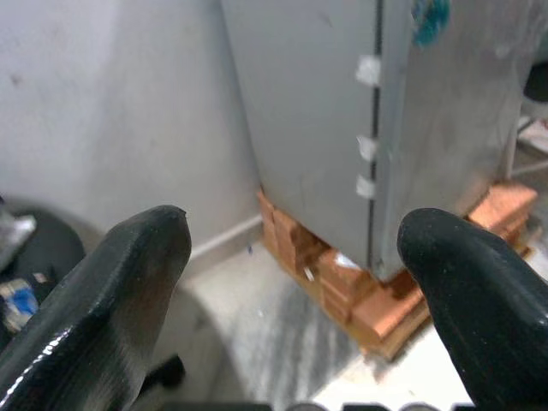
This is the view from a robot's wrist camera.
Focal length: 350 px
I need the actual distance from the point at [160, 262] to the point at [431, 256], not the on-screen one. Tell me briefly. About 6.5 cm apart.
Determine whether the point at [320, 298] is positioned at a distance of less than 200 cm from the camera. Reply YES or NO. YES.
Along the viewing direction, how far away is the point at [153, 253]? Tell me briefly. Roughly 7.6 cm.
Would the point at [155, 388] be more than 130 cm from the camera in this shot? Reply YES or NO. NO.
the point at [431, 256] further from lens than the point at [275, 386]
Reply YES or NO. NO.
